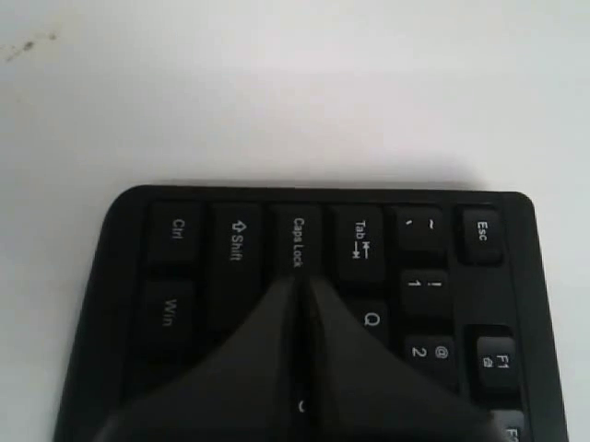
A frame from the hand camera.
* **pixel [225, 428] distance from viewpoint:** 5.0 cm
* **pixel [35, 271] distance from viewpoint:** 15.3 cm
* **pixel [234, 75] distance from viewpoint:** 17.9 cm
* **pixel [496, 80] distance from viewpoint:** 18.4 cm
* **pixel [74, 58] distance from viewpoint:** 17.9 cm
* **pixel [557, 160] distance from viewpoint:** 17.4 cm
